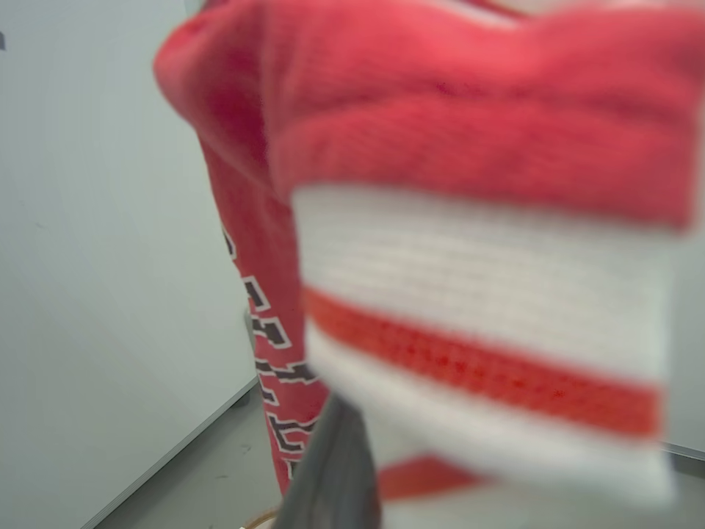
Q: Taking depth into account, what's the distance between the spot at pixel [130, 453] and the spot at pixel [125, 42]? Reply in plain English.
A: 60.3 cm or so.
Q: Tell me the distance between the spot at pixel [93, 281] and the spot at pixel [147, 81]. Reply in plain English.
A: About 28.9 cm apart.
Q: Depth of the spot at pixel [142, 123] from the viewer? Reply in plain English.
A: Looks like 52.8 cm.
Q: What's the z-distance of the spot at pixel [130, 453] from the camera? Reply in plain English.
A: 59.2 cm, roughly.
